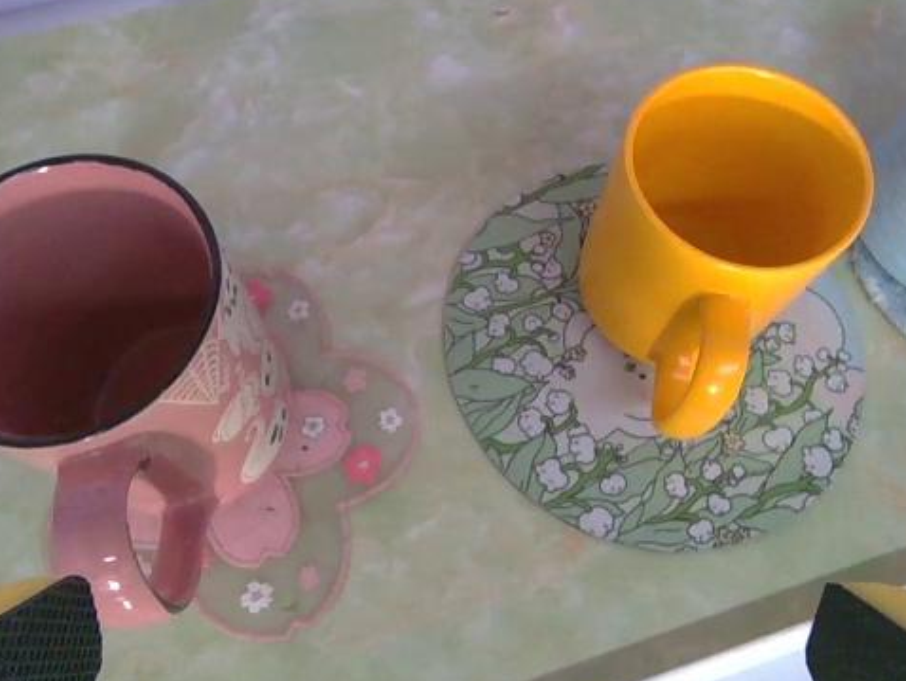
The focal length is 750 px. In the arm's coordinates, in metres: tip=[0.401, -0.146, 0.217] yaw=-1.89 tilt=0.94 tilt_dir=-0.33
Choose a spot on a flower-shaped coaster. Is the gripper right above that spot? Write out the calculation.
Flower-shaped coaster: pixel (275, 568)
Going straight down, the gripper lands at: (446, 643)
Error right in the picture ≈ -0.066 m
Error up in the picture ≈ 0.025 m
Picture right, in the arm's axes = (cos(yaw), sin(yaw)) = (cos(-1.89), sin(-1.89)) = (-0.314, -0.949)
Picture up, in the arm's axes = (-sin(yaw), cos(yaw)) = (0.949, -0.314)
Move = error right × picture right + error up × picture up = -0.066 × (-0.314, -0.949) + 0.025 × (0.949, -0.314) = (0.044, 0.055) m
New position = tip + move = (0.401, -0.146) + (0.044, 0.055) = (0.445, -0.091) m
Length of the move = √(0.044² + 0.055²) = 0.070 m
Lined up (within 0.02 m)? 0.070 ≥ 0.02, so no
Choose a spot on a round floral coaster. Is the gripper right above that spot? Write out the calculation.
Round floral coaster: pixel (552, 401)
Going straight down, the gripper lands at: (446, 643)
Error right in the picture ≈ 0.043 m
Error up in the picture ≈ 0.094 m
Picture right, in the arm's axes = (cos(yaw), sin(yaw)) = (cos(-1.89), sin(-1.89)) = (-0.314, -0.949)
Picture up, in the arm's axes = (-sin(yaw), cos(yaw)) = (0.949, -0.314)
Move = error right × picture right + error up × picture up = 0.043 × (-0.314, -0.949) + 0.094 × (0.949, -0.314) = (0.076, -0.070) m
New position = tip + move = (0.401, -0.146) + (0.076, -0.070) = (0.477, -0.216) m
Length of the move = √(0.076² + (-0.070)²) = 0.103 m
Lined up (within 0.02 m)? 0.103 ≥ 0.02, so no
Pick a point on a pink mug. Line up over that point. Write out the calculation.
Pink mug: pixel (82, 334)
Going straight down, the gripper lands at: (446, 643)
Error right in the picture ≈ -0.135 m
Error up in the picture ≈ 0.101 m
Picture right, in the arm's axes = (cos(yaw), sin(yaw)) = (cos(-1.89), sin(-1.89)) = (-0.314, -0.949)
Picture up, in the arm's axes = (-sin(yaw), cos(yaw)) = (0.949, -0.314)
Move = error right × picture right + error up × picture up = -0.135 × (-0.314, -0.949) + 0.101 × (0.949, -0.314) = (0.138, 0.096) m
New position = tip + move = (0.401, -0.146) + (0.138, 0.096) = (0.539, -0.050) m
Length of the move = √(0.138² + 0.096²) = 0.168 m
Lined up before moving (within 0.02 m)? 0.168 ≥ 0.02, so no
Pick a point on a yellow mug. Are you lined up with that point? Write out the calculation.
Yellow mug: pixel (738, 192)
Going straight down, the gripper lands at: (446, 643)
Error right in the picture ≈ 0.116 m
Error up in the picture ≈ 0.169 m
Picture right, in the arm's axes = (cos(yaw), sin(yaw)) = (cos(-1.89), sin(-1.89)) = (-0.314, -0.949)
Picture up, in the arm's axes = (-sin(yaw), cos(yaw)) = (0.949, -0.314)
Move = error right × picture right + error up × picture up = 0.116 × (-0.314, -0.949) + 0.169 × (0.949, -0.314) = (0.124, -0.163) m
New position = tip + move = (0.401, -0.146) + (0.124, -0.163) = (0.525, -0.309) m
Length of the move = √(0.124² + (-0.163)²) = 0.205 m
Lined up (within 0.02 m)? 0.205 ≥ 0.02, so no
